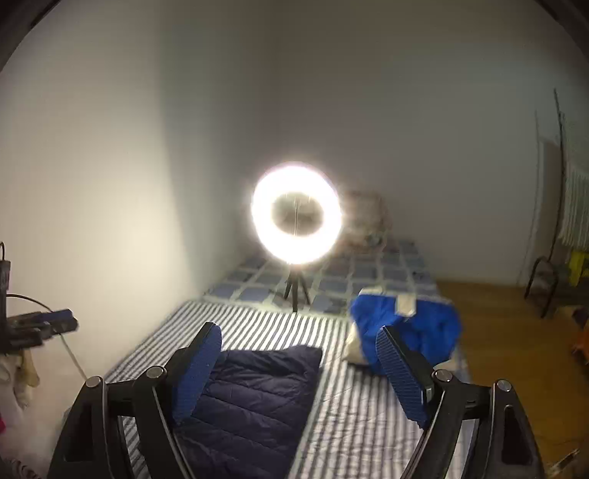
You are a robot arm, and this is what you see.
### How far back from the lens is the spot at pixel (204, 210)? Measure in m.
1.098 meters

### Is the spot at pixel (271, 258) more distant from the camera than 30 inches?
yes

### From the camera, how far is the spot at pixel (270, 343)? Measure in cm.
65.4 centimeters

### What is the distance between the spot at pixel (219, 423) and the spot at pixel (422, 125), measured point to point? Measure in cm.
206.9 centimeters

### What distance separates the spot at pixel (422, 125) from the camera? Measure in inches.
59.0 inches

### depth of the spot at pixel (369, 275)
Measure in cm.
106.9 centimeters

